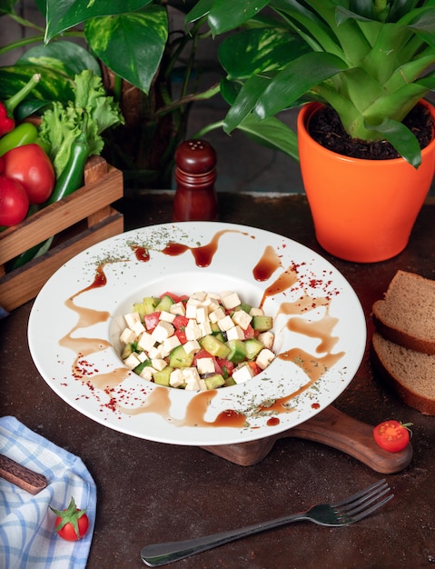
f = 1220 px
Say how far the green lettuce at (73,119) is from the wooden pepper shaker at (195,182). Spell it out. Thirteen centimetres.
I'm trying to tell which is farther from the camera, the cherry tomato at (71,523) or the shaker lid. The shaker lid.
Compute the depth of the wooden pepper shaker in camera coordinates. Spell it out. One hundred fifteen centimetres.
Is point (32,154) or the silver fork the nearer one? The silver fork.
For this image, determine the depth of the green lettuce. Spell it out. One hundred twelve centimetres.
